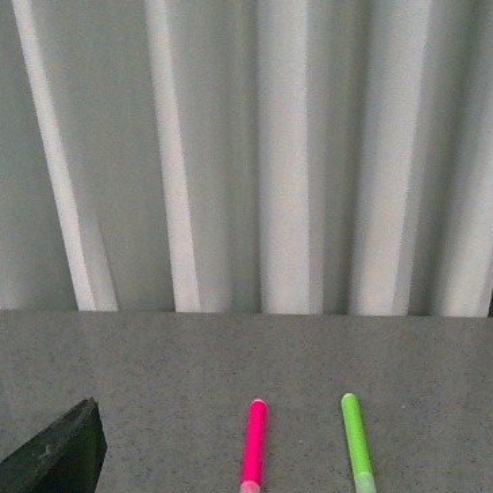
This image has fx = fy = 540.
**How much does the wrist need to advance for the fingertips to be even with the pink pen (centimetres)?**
21.4cm

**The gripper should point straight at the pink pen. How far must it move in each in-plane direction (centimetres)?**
left 2.4cm, then down 26.1cm

